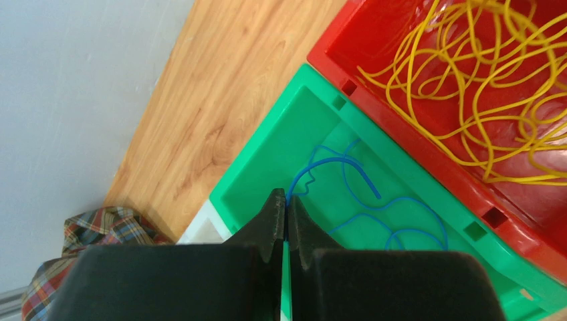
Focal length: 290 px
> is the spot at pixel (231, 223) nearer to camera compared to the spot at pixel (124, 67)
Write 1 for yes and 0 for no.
1
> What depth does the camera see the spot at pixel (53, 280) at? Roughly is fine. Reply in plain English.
I'd say 13 in.
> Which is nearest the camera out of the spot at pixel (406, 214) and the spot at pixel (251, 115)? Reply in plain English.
It's the spot at pixel (406, 214).
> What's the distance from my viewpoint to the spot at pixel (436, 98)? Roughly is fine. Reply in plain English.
It's 7 in away.
